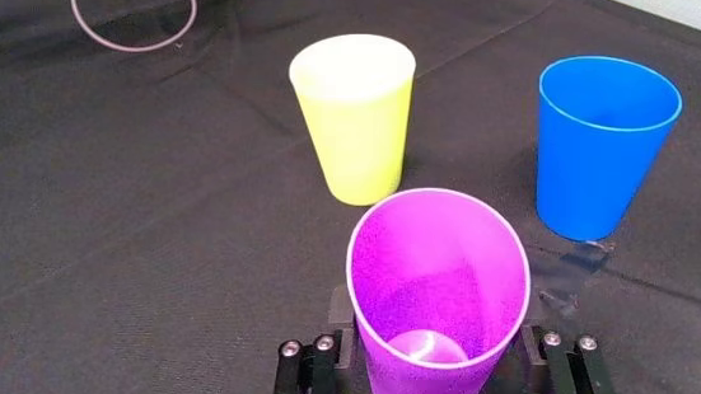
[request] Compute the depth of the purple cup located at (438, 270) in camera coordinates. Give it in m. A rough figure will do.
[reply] About 0.19 m.
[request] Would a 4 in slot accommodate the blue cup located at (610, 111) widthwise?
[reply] Yes.
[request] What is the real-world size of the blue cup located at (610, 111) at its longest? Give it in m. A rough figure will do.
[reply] About 0.09 m.
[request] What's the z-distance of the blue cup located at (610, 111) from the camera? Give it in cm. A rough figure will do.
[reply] About 27 cm.
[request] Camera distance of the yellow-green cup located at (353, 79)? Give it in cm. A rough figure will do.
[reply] About 29 cm.
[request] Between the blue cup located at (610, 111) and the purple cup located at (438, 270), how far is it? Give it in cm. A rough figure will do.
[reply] About 14 cm.
